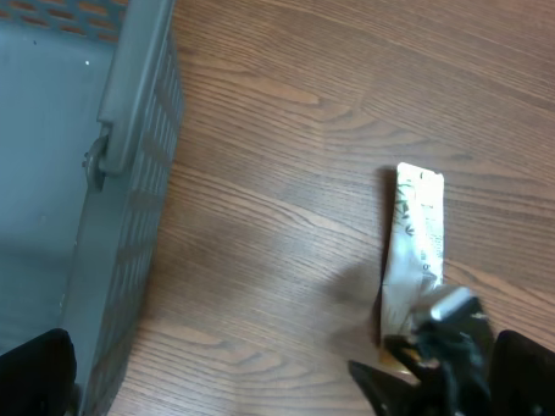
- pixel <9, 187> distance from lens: 0.400 m
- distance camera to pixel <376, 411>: 0.342 m
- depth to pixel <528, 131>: 0.457 m
